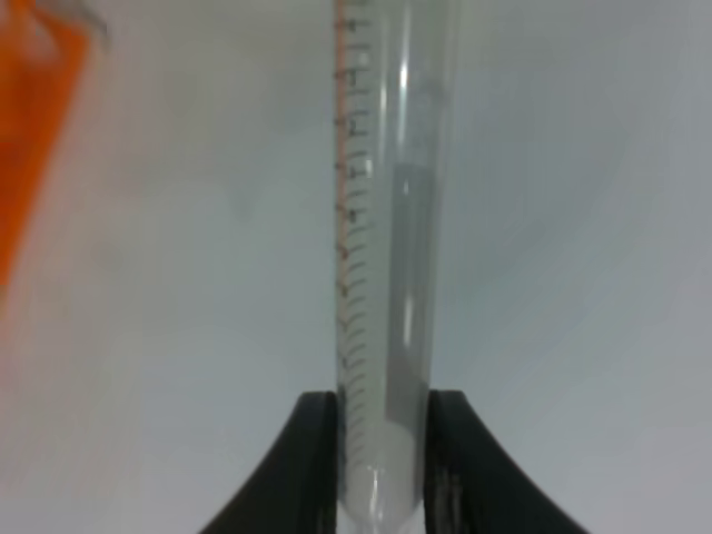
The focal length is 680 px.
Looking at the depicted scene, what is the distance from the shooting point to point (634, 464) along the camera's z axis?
0.967 feet

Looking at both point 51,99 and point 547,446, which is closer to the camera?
point 51,99

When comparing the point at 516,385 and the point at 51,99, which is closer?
the point at 51,99

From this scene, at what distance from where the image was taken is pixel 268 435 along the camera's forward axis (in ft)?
0.936

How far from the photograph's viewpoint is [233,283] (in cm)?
27.6

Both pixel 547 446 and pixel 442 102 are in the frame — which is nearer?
pixel 442 102

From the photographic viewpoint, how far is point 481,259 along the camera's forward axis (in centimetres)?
27.9

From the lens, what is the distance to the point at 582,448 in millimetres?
293

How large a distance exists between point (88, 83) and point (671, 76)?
228 mm

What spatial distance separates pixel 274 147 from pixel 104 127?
0.066 meters

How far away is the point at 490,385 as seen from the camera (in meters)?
0.287

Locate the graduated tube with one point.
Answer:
(383,246)

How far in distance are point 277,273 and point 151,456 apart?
0.306 ft

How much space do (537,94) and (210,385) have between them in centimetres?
17.7

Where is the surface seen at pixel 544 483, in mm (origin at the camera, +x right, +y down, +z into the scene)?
(80, 93, 294)

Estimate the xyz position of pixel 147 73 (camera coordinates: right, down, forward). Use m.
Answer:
(-0.081, -0.074, 0.262)

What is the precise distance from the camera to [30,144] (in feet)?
0.830

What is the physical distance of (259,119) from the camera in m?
0.266
